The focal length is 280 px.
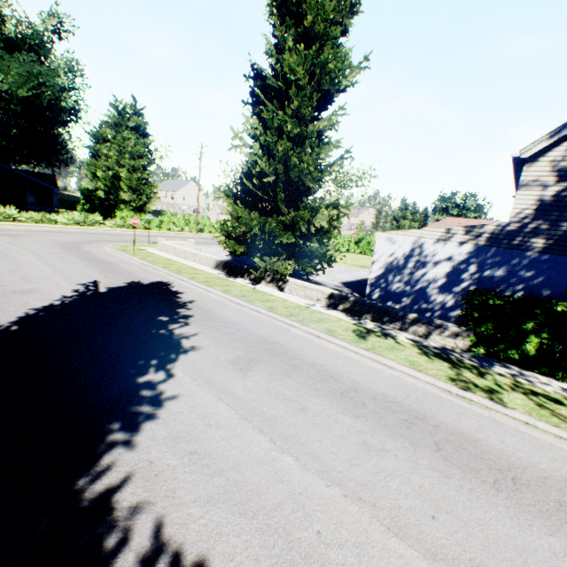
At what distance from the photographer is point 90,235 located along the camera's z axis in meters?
25.4

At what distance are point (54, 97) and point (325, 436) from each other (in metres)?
33.4

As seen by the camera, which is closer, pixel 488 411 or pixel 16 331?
pixel 488 411

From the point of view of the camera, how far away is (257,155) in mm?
12367

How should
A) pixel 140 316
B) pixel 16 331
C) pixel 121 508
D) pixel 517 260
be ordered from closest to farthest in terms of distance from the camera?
pixel 121 508 → pixel 16 331 → pixel 140 316 → pixel 517 260

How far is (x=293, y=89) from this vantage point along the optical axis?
1209cm

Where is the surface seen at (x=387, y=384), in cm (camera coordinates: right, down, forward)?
(250, 242, 681)

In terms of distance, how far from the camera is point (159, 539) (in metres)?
3.03

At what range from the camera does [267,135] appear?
12820 millimetres

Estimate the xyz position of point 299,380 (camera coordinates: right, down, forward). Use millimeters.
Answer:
(352, 2204, 6441)

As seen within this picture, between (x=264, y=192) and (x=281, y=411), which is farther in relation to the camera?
(x=264, y=192)

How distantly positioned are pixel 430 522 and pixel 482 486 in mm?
1276

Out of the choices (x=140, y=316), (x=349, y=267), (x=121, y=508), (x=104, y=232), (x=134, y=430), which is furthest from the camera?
(x=104, y=232)

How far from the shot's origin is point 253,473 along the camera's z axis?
156 inches

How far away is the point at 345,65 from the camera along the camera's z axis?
13.1 meters

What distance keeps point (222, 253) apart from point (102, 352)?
18615 millimetres

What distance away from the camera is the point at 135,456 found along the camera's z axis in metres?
3.98

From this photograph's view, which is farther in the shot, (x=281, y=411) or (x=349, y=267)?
(x=349, y=267)

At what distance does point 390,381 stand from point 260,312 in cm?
533

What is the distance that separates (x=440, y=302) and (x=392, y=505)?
1070cm

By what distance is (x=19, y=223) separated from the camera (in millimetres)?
26156

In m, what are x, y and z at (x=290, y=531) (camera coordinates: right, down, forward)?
(0.08, 2.87, 3.29)

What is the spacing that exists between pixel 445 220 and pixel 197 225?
143ft
